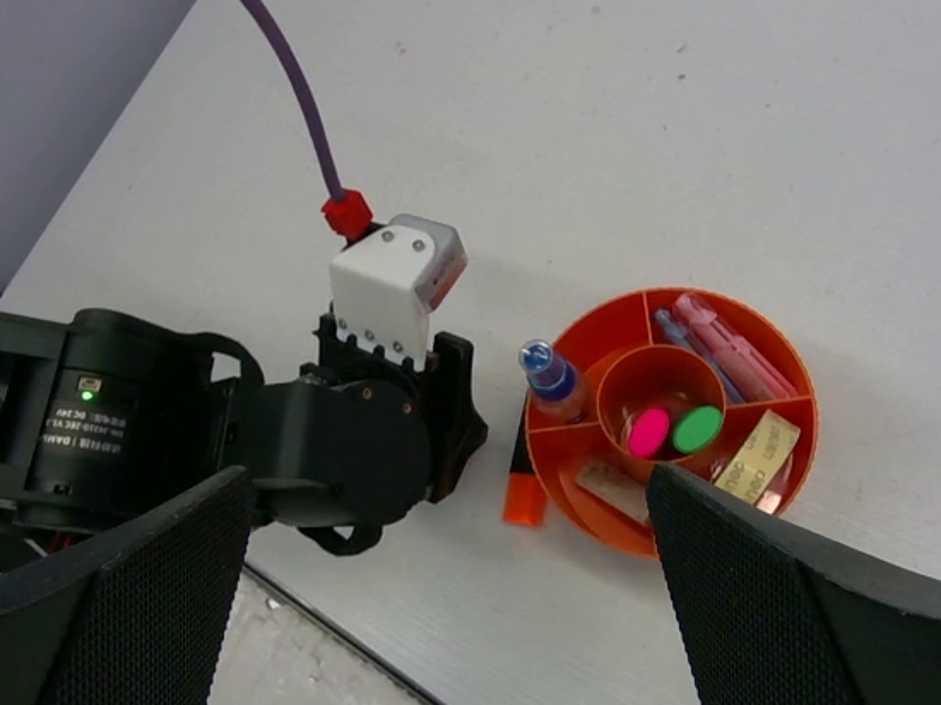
The distance from the gripper fingertips to the pink marker at pixel (745, 365) is what? ~264 mm
Is the organiser at pixel (654, 361) less than 400 mm from the gripper's fingertips? yes
how far forward along the gripper's axis is the green-capped marker at pixel (695, 430) relative to the finger tips ~102 mm
Can you see if the green-capped marker at pixel (695, 430) is left of the fingertips? no
